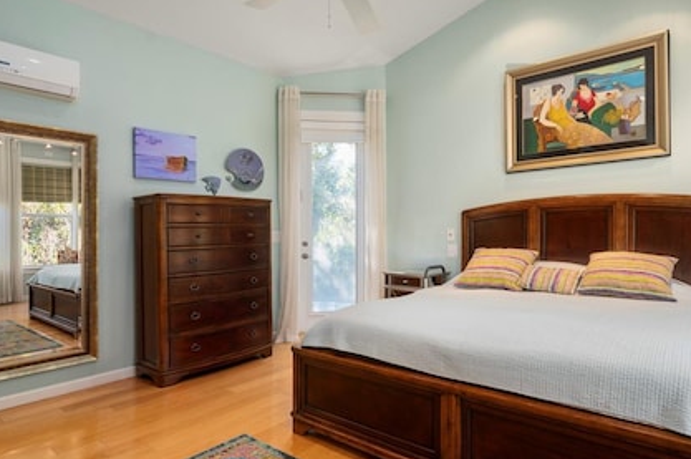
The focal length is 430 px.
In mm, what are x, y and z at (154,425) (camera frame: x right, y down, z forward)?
(-1101, 1151, 2659)

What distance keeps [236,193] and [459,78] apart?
2.40 meters

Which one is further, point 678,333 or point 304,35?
point 304,35

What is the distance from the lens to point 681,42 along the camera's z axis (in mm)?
2803

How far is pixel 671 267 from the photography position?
2.62 metres

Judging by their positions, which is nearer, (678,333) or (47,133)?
(678,333)

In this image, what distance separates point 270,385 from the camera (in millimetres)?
3261

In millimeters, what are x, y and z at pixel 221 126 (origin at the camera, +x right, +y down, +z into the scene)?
(-1125, -958, 4129)

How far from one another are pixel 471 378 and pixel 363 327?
0.62 metres

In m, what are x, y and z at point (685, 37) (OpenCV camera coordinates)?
(2.40, -1.36, 2.79)

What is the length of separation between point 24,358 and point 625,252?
13.6ft

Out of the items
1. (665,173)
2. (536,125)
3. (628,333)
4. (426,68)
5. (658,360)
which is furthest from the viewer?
(426,68)

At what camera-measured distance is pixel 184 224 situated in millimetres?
3401

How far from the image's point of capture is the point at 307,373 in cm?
243

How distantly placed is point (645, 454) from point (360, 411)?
125 cm

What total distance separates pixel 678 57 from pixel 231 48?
3.61 m

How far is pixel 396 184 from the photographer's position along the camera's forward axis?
449cm

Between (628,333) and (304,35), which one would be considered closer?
(628,333)

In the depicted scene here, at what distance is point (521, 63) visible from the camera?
11.6 ft

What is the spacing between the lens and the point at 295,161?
4.44m

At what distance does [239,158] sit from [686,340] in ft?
12.2

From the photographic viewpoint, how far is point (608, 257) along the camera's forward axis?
273cm

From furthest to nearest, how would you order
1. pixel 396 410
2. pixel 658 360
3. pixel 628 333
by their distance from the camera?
pixel 396 410 → pixel 628 333 → pixel 658 360
